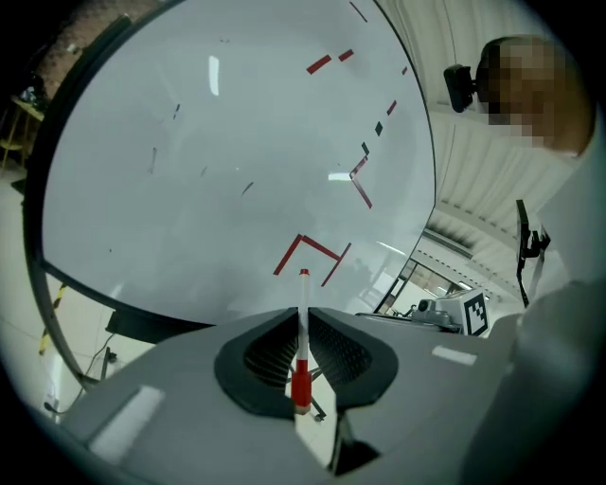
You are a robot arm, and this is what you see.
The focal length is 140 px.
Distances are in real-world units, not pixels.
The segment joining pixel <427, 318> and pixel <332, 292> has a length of 10 inches.
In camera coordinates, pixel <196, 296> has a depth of 7 inches.
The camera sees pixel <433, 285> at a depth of 151 inches.
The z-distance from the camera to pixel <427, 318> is 6 inches.
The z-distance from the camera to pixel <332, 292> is 15 inches.
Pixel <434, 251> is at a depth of 123 inches.
